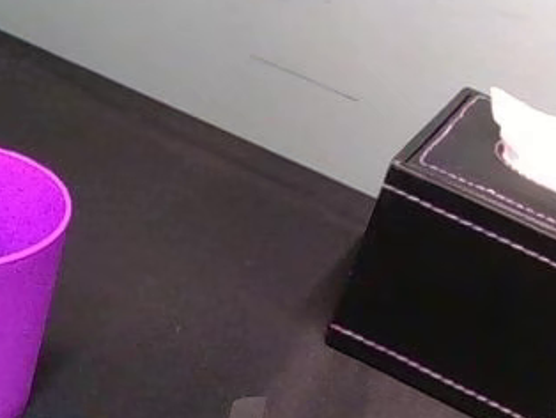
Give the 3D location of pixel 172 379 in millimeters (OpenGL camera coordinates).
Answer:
(-41, -67, -274)

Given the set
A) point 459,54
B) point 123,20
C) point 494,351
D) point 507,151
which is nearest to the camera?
point 494,351

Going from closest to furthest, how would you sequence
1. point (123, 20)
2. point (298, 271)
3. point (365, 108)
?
point (298, 271) → point (365, 108) → point (123, 20)

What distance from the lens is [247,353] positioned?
0.971 ft

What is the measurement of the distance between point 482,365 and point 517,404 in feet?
0.076

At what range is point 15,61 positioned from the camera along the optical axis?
18.67 inches

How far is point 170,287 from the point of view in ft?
1.056

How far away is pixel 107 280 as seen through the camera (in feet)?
1.038

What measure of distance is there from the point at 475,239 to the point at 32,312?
0.504ft

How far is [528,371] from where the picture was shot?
10.58 inches

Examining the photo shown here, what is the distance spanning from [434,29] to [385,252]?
1.360 feet

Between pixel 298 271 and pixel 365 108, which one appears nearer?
pixel 298 271

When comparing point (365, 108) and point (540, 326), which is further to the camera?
point (365, 108)

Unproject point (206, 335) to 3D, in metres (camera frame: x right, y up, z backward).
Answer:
(-0.030, -0.054, -0.300)

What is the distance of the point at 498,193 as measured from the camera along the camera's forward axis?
261 mm

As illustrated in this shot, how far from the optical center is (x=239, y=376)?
0.932ft

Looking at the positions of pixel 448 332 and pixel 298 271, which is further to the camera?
pixel 298 271

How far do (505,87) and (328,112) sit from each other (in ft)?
0.594

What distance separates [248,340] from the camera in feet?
0.993

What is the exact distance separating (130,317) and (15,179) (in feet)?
0.287

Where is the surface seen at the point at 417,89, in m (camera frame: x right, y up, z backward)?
(0.133, 0.114, -0.666)

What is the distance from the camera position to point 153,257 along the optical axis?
1.106ft

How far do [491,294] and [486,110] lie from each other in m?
0.114
